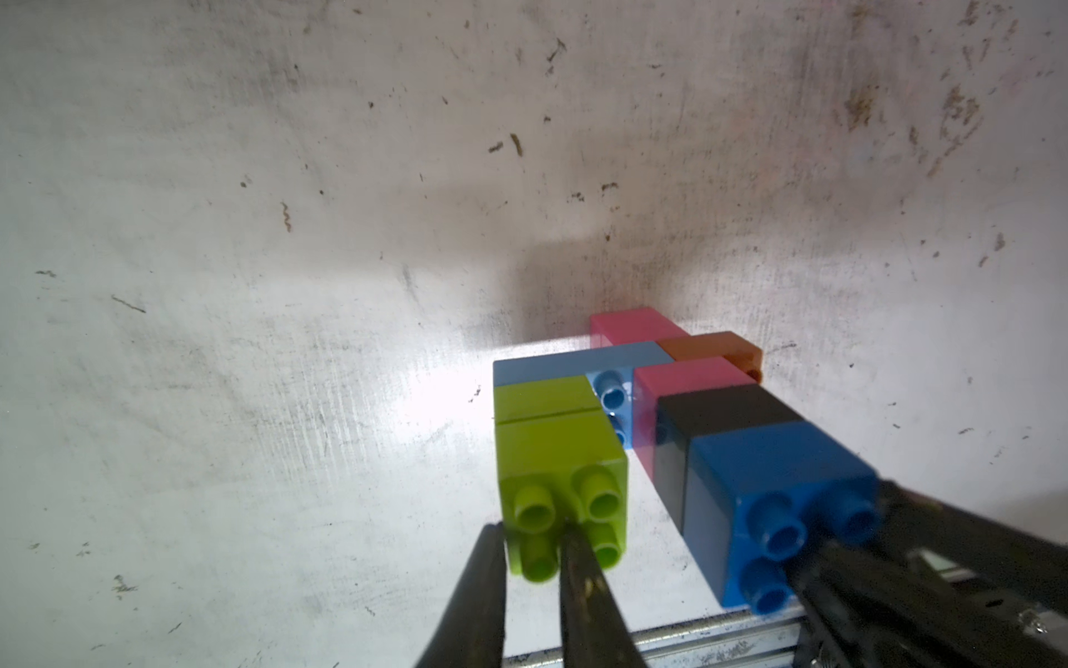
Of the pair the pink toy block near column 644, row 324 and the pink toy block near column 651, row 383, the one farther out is the pink toy block near column 644, row 324.
